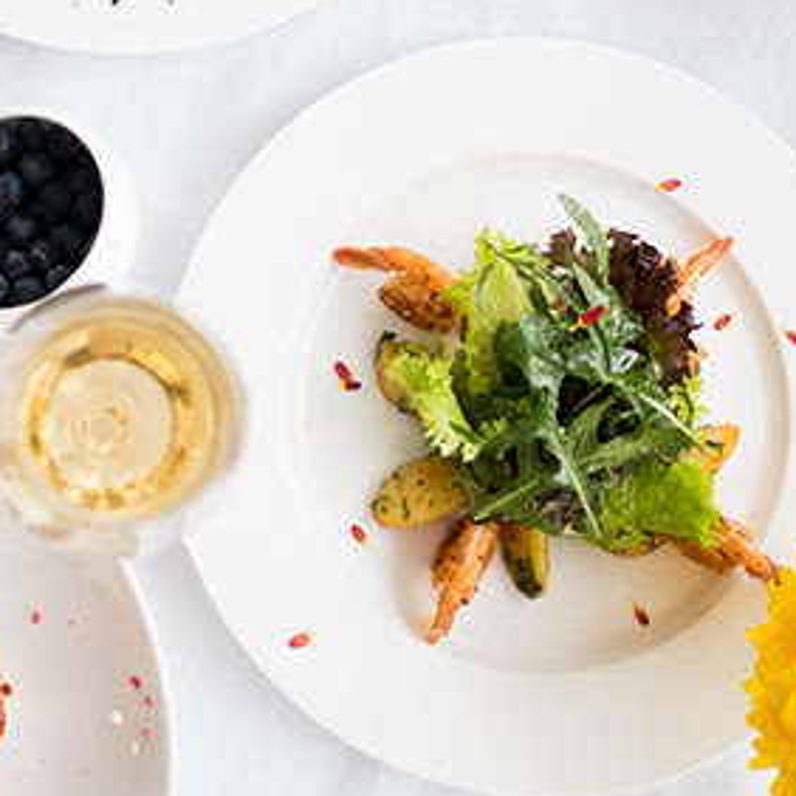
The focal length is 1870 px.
Tell me if the shrimp at pixel column 461, row 571 would slide into a 4.6 centimetres opening without touching the sides.
[1] Yes
[2] No
[1]
